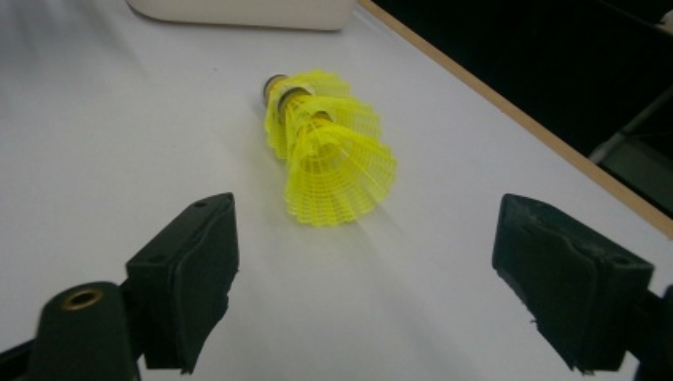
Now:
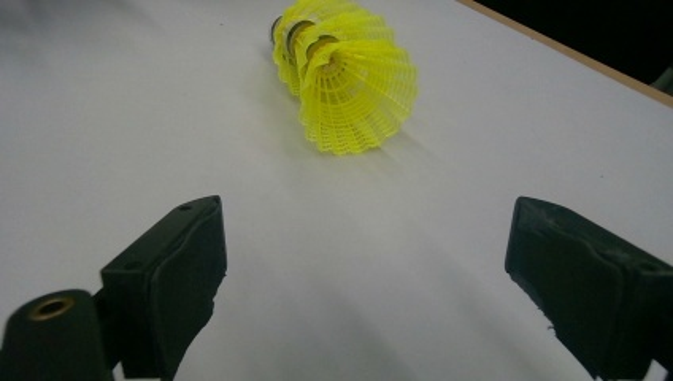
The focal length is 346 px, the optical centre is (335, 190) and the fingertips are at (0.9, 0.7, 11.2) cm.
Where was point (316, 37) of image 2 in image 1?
[309, 110]
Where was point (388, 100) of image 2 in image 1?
[367, 179]
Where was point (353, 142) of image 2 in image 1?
[331, 213]
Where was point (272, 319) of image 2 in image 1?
out of view
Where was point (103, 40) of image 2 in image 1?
[88, 79]
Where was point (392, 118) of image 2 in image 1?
[370, 196]
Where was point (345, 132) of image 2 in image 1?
[324, 203]
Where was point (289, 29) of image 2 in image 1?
[283, 93]
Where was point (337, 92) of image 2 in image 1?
[321, 162]
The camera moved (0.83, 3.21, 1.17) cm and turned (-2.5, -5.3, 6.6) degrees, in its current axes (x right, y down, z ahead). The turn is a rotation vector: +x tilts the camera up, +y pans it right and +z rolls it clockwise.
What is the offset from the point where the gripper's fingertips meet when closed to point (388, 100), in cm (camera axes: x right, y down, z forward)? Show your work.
Match in image 1: (367, 179)
Lens distortion: small
Without the rotation = (367, 179) rotated by (2.5, 5.3, -6.6) degrees = (397, 158)
Shift in y = 158 − 100 = 58 px
Pixels from centre = 158 − 190 = -32 px
Depth = (focal length × move down − pixels from centre × move ahead) / shift = (346 × 3.21 − (-32) × 1.17) / 58 = (1110.66 − (-37.44)) / 58 = 1148.1 / 58 = 19.8 cm
Right of the camera = (x − centre x) × depth / focal length = (388 − 335) × 19.8 / 346 = 3.0 cm
Down from the camera = (y − centre y) × depth / focal length = (100 − 190) × 19.8 / 346 = -5.2 cm
Offset = (right, down, depth) − fingertips = (3.0, -5.2, 19.8) − (0.9, 0.7, 11.2) = (2.1, -5.9, 8.6) cm
Between the fingers? no
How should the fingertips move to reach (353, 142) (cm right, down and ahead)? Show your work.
Match in image 1: (331, 213)
Lens distortion: small
Without the rotation = (331, 213) rotated by (2.5, 5.3, -6.6) degrees = (365, 196)
Shift in y = 196 − 142 = 54 px
Pixels from centre = 196 − 190 = 6 px
Depth = (focal length × move down − pixels from centre × move ahead) / shift = (346 × 3.21 − 6 × 1.17) / 54 = (1110.66 − 7.02) / 54 = 1103.64 / 54 = 20.4 cm
Right of the camera = (x − centre x) × depth / focal length = (353 − 335) × 20.4 / 346 = 1.1 cm
Down from the camera = (y − centre y) × depth / focal length = (142 − 190) × 20.4 / 346 = -2.8 cm
Offset = (right, down, depth) − fingertips = (1.1, -2.8, 20.4) − (0.9, 0.7, 11.2) = (0.2, -3.5, 9.2) cm
Between the fingers? no
